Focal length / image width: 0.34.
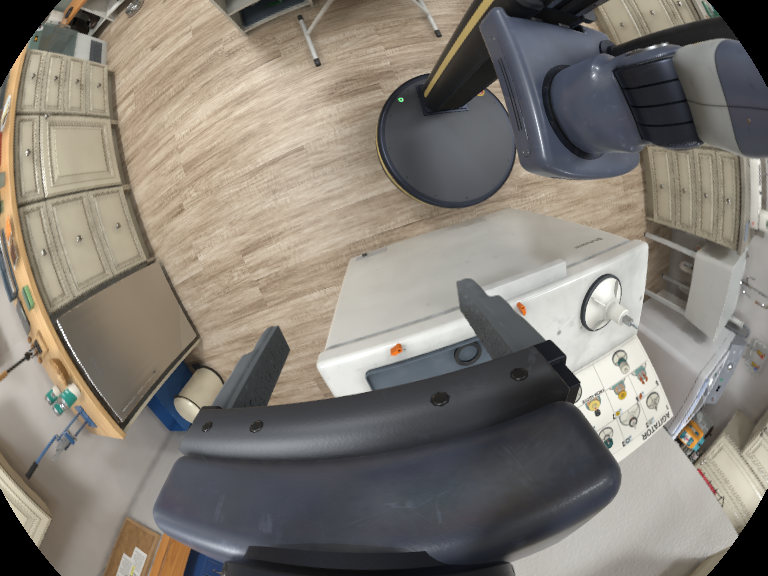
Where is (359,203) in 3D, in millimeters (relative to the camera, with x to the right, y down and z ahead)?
(-116, -401, 1191)

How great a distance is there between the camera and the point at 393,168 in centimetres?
90.6

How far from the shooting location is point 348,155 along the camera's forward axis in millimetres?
1102

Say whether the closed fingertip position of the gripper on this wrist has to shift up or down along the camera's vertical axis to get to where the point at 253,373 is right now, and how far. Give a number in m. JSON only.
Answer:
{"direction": "down", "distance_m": 0.023}

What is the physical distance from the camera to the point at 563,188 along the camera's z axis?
1.179 meters

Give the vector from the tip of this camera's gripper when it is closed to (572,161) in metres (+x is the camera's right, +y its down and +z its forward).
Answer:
(0.298, -0.211, 0.138)

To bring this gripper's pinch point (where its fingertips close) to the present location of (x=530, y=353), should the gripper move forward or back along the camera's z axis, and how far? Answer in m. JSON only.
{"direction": "back", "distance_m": 0.094}

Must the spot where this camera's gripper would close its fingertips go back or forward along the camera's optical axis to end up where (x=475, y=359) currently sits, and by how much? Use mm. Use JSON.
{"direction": "forward", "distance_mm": 340}

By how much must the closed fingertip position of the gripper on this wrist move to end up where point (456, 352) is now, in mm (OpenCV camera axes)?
(151, 107, 330)

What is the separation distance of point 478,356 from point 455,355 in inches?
2.03

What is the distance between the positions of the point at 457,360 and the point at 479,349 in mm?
49

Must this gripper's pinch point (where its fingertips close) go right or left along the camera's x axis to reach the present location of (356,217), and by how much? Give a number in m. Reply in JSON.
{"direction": "left", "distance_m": 0.122}

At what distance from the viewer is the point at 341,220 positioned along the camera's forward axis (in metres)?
1.217

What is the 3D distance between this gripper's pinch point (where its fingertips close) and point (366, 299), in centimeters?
57.5

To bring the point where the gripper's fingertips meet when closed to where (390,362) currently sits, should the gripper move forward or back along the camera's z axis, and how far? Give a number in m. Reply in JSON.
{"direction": "forward", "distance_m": 0.346}

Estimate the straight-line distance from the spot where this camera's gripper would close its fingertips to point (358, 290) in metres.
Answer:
0.662

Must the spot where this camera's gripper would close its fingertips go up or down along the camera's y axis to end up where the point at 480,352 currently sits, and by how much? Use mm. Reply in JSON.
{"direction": "down", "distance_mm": 111}

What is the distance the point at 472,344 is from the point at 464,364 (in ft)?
0.163

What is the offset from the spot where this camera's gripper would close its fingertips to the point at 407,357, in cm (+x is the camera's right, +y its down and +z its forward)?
(5.6, 11.8, 34.3)

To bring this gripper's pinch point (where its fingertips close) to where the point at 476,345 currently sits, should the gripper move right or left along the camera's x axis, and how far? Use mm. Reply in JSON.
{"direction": "right", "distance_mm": 191}
